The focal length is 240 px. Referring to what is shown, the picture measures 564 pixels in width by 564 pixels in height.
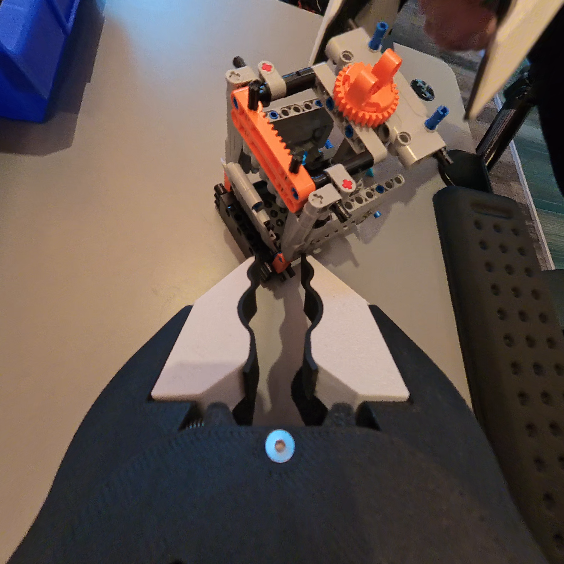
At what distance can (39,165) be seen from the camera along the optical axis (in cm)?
16.2

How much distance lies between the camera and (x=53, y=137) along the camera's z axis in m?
0.170

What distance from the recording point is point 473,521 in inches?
1.57

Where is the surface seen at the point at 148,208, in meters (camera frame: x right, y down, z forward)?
(-0.097, -0.054, 0.172)

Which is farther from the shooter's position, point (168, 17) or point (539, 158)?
point (539, 158)

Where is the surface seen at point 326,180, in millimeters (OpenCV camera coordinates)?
(18, -42, 97)

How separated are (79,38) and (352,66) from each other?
9.81 inches

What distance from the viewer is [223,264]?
0.573ft

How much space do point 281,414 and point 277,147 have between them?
15.3 cm

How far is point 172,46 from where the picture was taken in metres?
0.220

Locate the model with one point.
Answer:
[305, 158]

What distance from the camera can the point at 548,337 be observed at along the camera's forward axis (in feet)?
0.674

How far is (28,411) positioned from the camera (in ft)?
0.412

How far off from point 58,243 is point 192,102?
0.158m

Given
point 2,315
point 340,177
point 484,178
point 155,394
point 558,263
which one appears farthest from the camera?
point 558,263

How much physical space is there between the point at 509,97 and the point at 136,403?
464 mm

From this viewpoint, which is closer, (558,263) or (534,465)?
(534,465)

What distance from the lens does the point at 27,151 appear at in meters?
0.162
